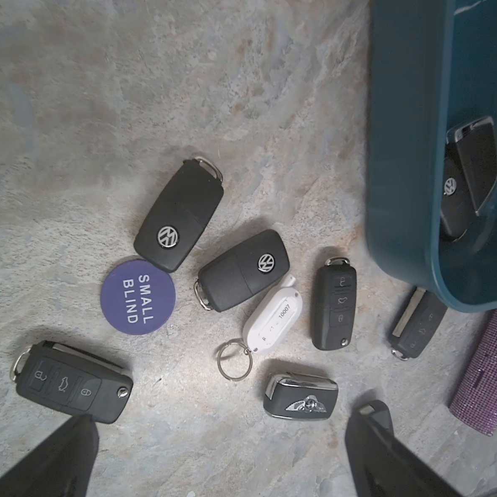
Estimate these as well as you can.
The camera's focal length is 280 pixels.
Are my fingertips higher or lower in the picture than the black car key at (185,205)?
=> lower
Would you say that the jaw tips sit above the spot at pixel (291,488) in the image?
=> yes
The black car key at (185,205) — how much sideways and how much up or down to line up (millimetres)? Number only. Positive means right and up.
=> -23, 41
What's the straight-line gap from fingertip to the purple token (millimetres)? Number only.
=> 107
